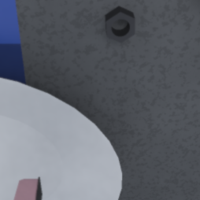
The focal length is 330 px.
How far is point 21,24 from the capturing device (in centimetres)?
19.0

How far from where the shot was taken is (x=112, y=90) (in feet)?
0.731

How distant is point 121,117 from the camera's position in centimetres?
23.8

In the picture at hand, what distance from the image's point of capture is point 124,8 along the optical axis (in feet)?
0.614

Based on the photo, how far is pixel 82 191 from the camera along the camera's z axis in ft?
0.892

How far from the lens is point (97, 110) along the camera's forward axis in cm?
23.3

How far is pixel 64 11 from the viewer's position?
0.612 ft

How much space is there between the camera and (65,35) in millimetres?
196
